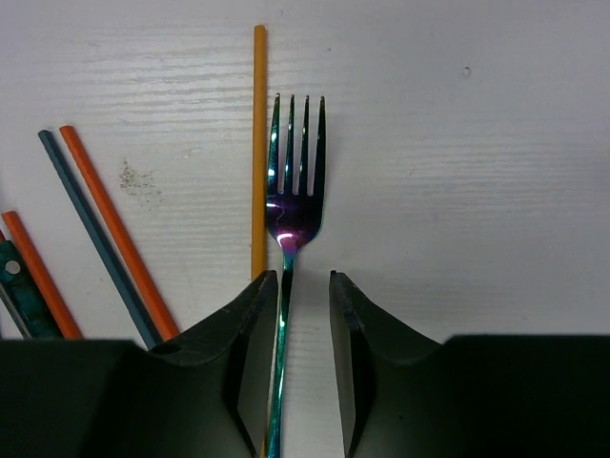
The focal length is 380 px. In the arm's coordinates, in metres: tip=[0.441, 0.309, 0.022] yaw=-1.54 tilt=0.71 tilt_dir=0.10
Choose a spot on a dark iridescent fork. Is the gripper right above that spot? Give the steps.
Dark iridescent fork: at (295, 205)
Going straight down, the gripper lands at: (303, 272)
Error right in the image ≈ -0.002 m
Error up in the image ≈ 0.029 m
Image right, in the arm's axes = (cos(yaw), sin(yaw)) = (cos(-1.54), sin(-1.54)) = (0.031, -1.000)
Image up, in the arm's axes = (-sin(yaw), cos(yaw)) = (1.000, 0.031)
Move = error right * image right + error up * image up = -0.002 * (0.031, -1.000) + 0.029 * (1.000, 0.031) = (0.029, 0.003) m
Target = tip + move = (0.441, 0.309) + (0.029, 0.003) = (0.470, 0.312) m
Distance to move = sqrt(0.029^2 + 0.003^2) = 0.029 m
Lined up (within 0.02 m)? 0.029 >= 0.02, so no
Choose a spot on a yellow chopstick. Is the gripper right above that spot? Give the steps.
Yellow chopstick: at (258, 143)
Going straight down, the gripper lands at: (303, 272)
Error right in the image ≈ -0.017 m
Error up in the image ≈ 0.055 m
Image right, in the arm's axes = (cos(yaw), sin(yaw)) = (cos(-1.54), sin(-1.54)) = (0.031, -1.000)
Image up, in the arm's axes = (-sin(yaw), cos(yaw)) = (1.000, 0.031)
Move = error right * image right + error up * image up = -0.017 * (0.031, -1.000) + 0.055 * (1.000, 0.031) = (0.054, 0.019) m
Target = tip + move = (0.441, 0.309) + (0.054, 0.019) = (0.495, 0.328) m
Distance to move = sqrt(0.054^2 + 0.019^2) = 0.057 m
Lined up (within 0.02 m)? 0.057 >= 0.02, so no
